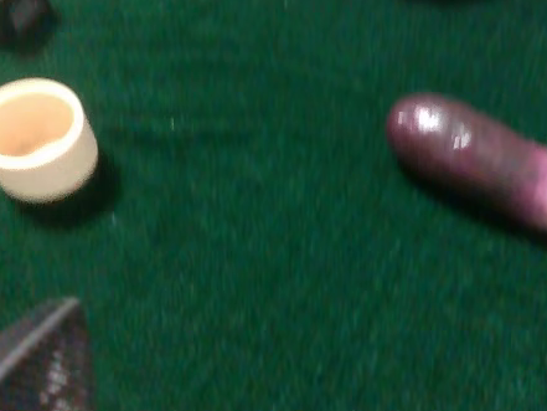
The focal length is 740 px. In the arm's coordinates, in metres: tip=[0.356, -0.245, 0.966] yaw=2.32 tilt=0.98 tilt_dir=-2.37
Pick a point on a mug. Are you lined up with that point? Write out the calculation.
Mug: at (31, 133)
Going straight down, the gripper lands: below the image
Gap right in the image ≈ -0.191 m
Gap up in the image ≈ 0.205 m
Image right, in the arm's axes = (cos(yaw), sin(yaw)) = (cos(2.32), sin(2.32)) = (-0.681, 0.732)
Image up, in the arm's axes = (-sin(yaw), cos(yaw)) = (-0.732, -0.681)
Move = gap right × image right + gap up × image up = -0.191 × (-0.681, 0.732) + 0.205 × (-0.732, -0.681) = (-0.020, -0.279) m
Goal = tip + move = (0.356, -0.245) + (-0.020, -0.279) = (0.336, -0.524) m
Length of the move = √((-0.020)² + (-0.279)²) = 0.280 m
Lined up (within 0.02 m)? 0.280 ≥ 0.02, so no
